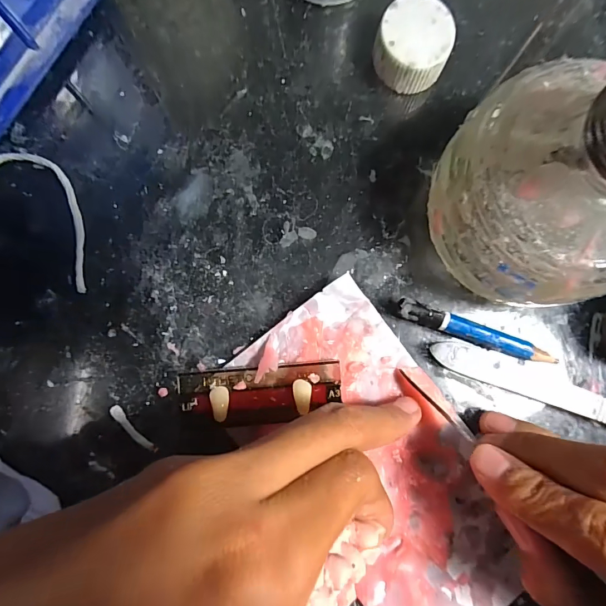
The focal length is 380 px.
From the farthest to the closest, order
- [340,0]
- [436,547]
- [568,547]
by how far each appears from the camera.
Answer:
1. [340,0]
2. [436,547]
3. [568,547]

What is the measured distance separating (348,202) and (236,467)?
11.3cm

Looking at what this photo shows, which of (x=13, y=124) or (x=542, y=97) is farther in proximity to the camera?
(x=13, y=124)

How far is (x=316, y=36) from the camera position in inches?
6.53

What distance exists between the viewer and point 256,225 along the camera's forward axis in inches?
6.19

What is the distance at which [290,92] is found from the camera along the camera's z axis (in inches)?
6.45

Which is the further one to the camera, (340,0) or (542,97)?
(340,0)

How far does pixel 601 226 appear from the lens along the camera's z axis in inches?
4.19

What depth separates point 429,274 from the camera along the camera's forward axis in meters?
0.157

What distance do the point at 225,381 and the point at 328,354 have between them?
0.041m

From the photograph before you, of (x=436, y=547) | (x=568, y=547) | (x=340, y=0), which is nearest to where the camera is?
(x=568, y=547)

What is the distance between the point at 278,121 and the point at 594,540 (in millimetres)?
175

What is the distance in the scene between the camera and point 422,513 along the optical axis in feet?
0.471

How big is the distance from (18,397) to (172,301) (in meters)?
0.070

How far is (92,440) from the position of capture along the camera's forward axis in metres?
0.146

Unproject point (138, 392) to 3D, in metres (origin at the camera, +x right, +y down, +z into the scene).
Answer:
(-0.065, 0.036, 0.151)

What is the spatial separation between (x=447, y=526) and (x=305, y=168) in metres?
0.155

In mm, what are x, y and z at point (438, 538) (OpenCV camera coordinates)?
(54, 95, 143)

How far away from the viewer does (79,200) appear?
0.156 m

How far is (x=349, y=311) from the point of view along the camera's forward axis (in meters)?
0.150

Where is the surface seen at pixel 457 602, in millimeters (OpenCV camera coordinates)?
(62, 120, 140)

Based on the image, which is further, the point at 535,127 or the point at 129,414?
the point at 129,414

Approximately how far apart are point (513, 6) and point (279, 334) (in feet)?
0.560
